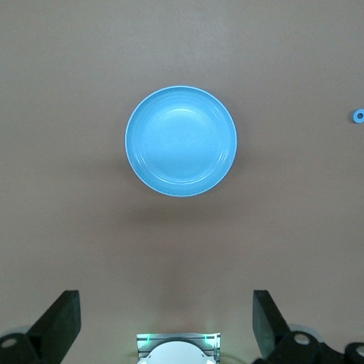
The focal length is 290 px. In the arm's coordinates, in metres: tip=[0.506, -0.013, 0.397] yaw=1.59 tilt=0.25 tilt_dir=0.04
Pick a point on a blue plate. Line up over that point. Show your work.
Blue plate: pixel (181, 141)
Going straight down, the gripper lands at: (178, 147)
Gap right in the picture ≈ 0.006 m
Gap up in the picture ≈ 0.012 m
Picture right, in the arm's axes = (cos(yaw), sin(yaw)) = (cos(1.59), sin(1.59)) = (-0.019, 1.000)
Picture up, in the arm's axes = (-sin(yaw), cos(yaw)) = (-1.000, -0.019)
Move = gap right × picture right + gap up × picture up = 0.006 × (-0.019, 1.000) + 0.012 × (-1.000, -0.019) = (-0.012, 0.006) m
Target = tip + move = (0.506, -0.013) + (-0.012, 0.006) = (0.494, -0.007) m
Length of the move = √((-0.012)² + 0.006²) = 0.013 m
Lined up before moving (within 0.02 m)? 0.013 < 0.02, so yes
